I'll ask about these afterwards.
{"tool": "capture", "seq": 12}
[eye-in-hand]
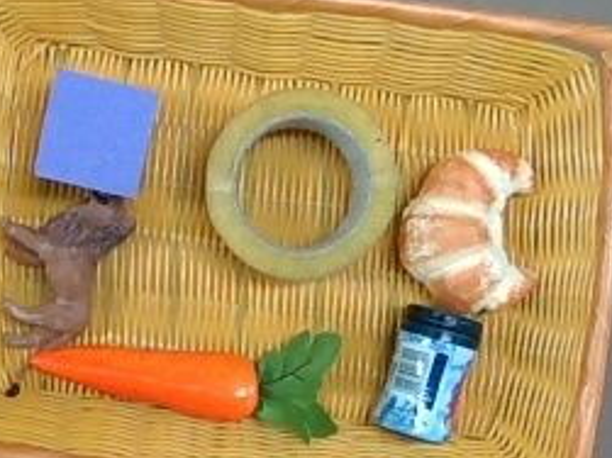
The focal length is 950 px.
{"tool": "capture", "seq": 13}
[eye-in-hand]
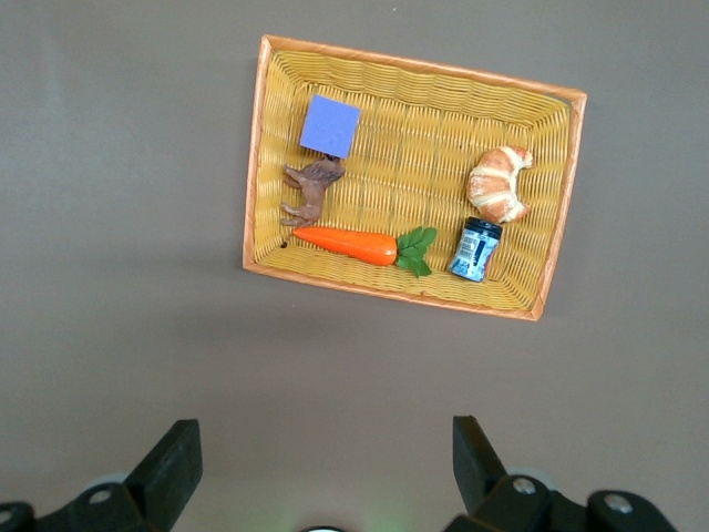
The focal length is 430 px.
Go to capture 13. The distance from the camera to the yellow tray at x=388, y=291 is 55.4 cm.
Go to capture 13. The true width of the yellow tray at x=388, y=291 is 39.2 cm.
